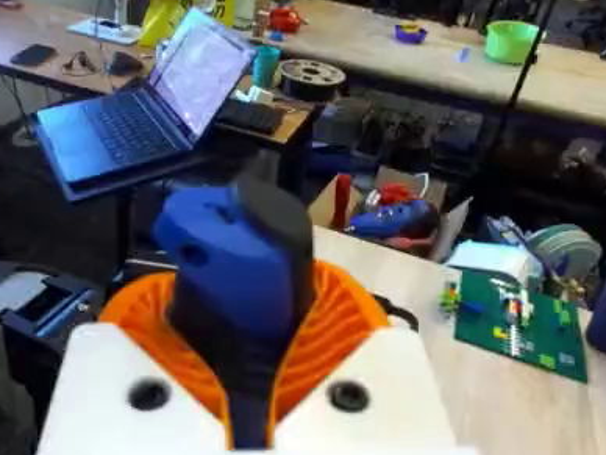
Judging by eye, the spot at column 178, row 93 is 1.137m from the camera.
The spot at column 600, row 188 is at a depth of 2.430m.
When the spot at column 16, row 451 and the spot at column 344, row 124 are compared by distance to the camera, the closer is the spot at column 16, row 451.
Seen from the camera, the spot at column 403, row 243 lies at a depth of 1.050m.
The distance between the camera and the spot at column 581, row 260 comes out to 1.097m.
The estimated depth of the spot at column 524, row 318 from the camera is 0.804m.
